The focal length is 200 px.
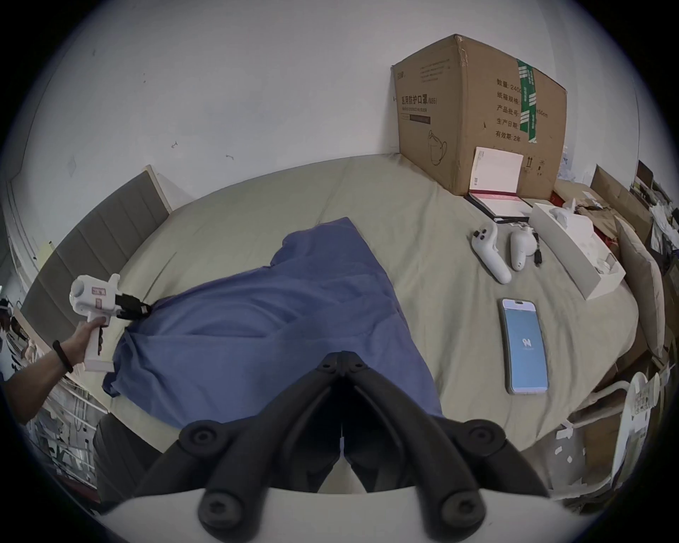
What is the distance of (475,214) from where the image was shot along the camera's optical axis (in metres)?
0.432

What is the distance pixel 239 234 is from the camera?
0.514m

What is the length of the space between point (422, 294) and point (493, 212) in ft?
1.188

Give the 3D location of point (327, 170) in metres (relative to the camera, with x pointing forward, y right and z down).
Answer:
(0.813, -0.054, -0.447)

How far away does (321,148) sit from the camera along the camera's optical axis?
93.5 centimetres

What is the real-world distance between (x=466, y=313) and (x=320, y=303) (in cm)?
21.6

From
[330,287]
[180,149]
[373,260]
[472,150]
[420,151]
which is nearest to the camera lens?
[330,287]

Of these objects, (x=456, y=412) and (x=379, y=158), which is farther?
(x=379, y=158)

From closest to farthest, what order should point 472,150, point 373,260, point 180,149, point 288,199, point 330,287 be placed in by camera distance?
point 330,287
point 373,260
point 472,150
point 288,199
point 180,149

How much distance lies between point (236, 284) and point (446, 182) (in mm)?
666

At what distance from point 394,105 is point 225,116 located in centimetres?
88.9

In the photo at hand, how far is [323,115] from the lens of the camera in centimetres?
81.2

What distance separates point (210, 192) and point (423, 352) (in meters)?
1.351

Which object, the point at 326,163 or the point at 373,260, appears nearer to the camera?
the point at 373,260

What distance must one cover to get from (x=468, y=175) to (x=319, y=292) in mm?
554

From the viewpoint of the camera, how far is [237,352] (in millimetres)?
241

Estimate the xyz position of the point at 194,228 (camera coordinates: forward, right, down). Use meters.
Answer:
(0.642, -0.568, -0.172)

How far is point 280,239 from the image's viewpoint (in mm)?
452

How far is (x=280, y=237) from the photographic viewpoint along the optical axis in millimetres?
457

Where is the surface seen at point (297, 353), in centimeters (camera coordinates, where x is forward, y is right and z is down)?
(23.3, -5.2, 10.1)

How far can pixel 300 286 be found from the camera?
313 millimetres

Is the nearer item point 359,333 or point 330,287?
point 359,333

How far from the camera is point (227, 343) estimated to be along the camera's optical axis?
253 millimetres
